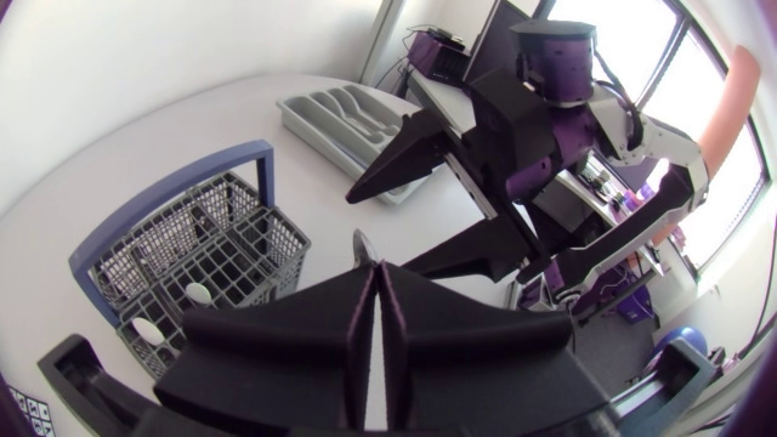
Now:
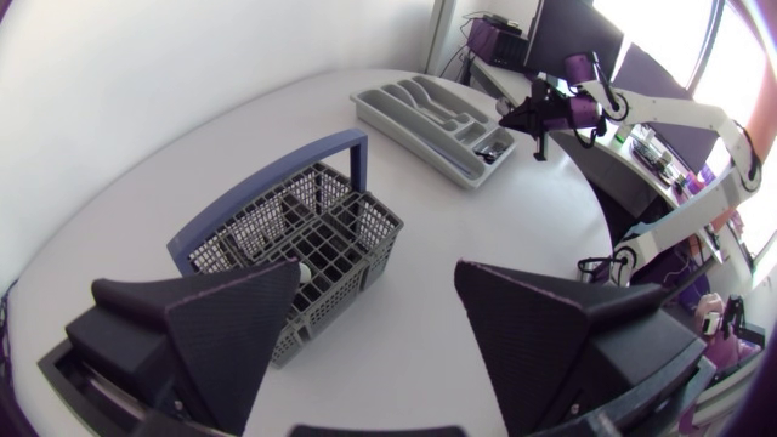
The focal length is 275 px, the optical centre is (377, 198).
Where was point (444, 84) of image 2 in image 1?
[377, 95]
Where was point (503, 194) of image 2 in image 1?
[427, 210]
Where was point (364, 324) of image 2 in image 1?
hidden
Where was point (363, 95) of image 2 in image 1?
[290, 101]
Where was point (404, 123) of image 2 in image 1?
[330, 133]
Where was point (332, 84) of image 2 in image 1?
[262, 88]
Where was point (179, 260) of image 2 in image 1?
[78, 276]
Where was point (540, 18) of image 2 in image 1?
[486, 36]
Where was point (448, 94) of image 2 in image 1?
[379, 105]
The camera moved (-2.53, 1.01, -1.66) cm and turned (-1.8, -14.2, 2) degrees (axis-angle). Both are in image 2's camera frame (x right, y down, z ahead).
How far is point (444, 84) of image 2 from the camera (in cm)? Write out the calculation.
In image 1: (377, 95)
Lens distortion: too large to triangulate
Estimated depth ≈ 89.0 cm
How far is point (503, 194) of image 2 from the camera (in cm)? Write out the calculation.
In image 1: (427, 210)
Lens distortion: too large to triangulate
Estimated depth ≈ 54.4 cm
